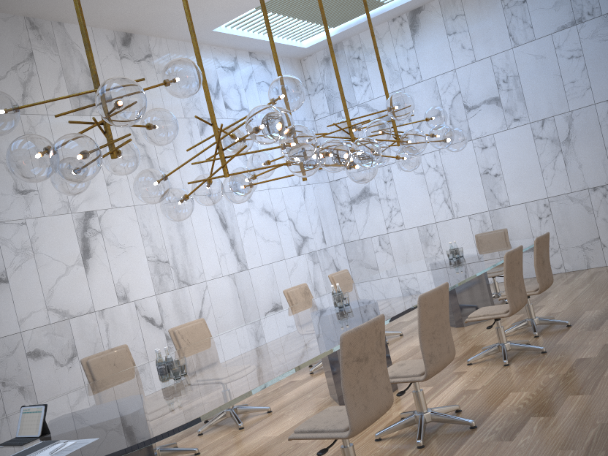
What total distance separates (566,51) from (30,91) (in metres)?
7.83

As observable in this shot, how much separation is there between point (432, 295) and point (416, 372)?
546 millimetres

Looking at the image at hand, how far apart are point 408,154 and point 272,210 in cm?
476

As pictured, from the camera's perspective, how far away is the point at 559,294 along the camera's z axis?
28.5 feet

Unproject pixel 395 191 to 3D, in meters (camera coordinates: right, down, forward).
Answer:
(1.71, -0.67, 12.10)

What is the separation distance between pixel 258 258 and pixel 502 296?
187 inches

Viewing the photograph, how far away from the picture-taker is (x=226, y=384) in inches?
143

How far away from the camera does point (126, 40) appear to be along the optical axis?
9.30 metres

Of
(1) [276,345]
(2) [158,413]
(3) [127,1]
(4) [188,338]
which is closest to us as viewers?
(2) [158,413]

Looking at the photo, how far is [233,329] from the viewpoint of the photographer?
621 cm

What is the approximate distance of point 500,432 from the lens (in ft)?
13.9

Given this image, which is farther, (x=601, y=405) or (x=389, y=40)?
(x=389, y=40)

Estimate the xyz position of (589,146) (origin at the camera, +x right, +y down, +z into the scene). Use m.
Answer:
(4.44, -1.27, 10.14)

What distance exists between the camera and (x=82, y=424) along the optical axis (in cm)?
347

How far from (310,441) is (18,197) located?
4.64 metres

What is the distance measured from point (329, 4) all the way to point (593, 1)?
13.2ft

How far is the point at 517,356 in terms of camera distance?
6040mm

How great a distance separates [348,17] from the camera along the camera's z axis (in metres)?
11.4

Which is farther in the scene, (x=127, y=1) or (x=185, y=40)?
(x=185, y=40)

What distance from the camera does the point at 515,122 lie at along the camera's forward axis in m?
10.7

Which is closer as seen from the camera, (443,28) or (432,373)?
(432,373)

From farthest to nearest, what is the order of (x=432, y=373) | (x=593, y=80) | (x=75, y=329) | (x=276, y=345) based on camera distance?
(x=593, y=80) > (x=75, y=329) > (x=276, y=345) > (x=432, y=373)

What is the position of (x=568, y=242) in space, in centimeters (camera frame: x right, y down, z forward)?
(427, 23, 1048)
